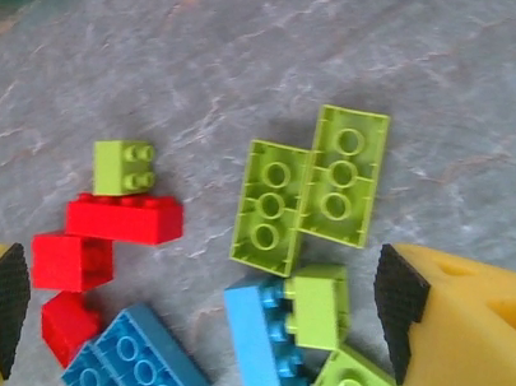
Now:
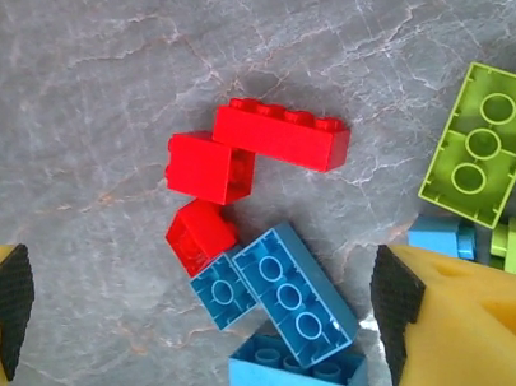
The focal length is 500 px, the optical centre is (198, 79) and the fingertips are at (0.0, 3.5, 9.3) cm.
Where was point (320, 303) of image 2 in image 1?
[170, 375]
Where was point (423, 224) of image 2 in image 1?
[238, 283]
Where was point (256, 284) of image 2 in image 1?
[117, 367]
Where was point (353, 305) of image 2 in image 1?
[206, 371]
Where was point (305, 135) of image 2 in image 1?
[136, 215]
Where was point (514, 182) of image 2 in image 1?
[295, 234]
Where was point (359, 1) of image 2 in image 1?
[178, 99]
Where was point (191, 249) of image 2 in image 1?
[61, 343]
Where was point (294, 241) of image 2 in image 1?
[148, 318]
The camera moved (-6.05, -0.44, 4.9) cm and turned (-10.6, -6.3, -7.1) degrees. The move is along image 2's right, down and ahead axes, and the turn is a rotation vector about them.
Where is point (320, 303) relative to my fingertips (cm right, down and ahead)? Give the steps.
Match in image 1: (170, 375)
Lens distortion: small
With the camera's turn undone = (170, 375) rotated by (10.6, 6.3, 7.1) degrees = (197, 259)
Shift in x = 197 - 320 = -123 px
Pixels from centre = 197 - 198 = -1 px
Depth = (focal length · move right - pixels from centre · move ahead) / shift = (500 · (-6.05) - (-1) · 4.9) / (-123) = (-3025 - (-4.9)) / (-123) = -3020.1 / (-123) = 24.6 cm
Right of the camera = (x - centre x) · depth / focal length = (320 - 198) · 24.6 / 500 = 6.0 cm
Down from the camera = (y - centre y) · depth / focal length = (303 - 79) · 24.6 / 500 = 11.0 cm
From the fingertips = (right, down, depth) - fingertips = (6.0, 11.0, 24.6) - (0.0, 3.5, 9.3) = (6.0, 7.5, 15.3) cm
Between the fingers? no
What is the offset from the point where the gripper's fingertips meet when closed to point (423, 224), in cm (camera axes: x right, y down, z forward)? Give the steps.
Match in image 1: (238, 283)
Lens distortion: small
With the camera's turn undone = (238, 283) rotated by (10.6, 6.3, 7.1) degrees = (271, 190)
Shift in x = 271 - 423 = -152 px
Pixels from centre = 271 - 198 = 73 px
Depth = (focal length · move right - pixels from centre · move ahead) / shift = (500 · (-6.05) - 73 · 4.9) / (-152) = (-3025 - 357.7) / (-152) = -3382.7 / (-152) = 22.3 cm
Right of the camera = (x - centre x) · depth / focal length = (423 - 198) · 22.3 / 500 = 10.0 cm
Down from the camera = (y - centre y) · depth / focal length = (224 - 79) · 22.3 / 500 = 6.5 cm
From the fingertips = (right, down, depth) - fingertips = (10.0, 6.5, 22.3) - (0.0, 3.5, 9.3) = (10.0, 3.0, 13.0) cm
Between the fingers? no
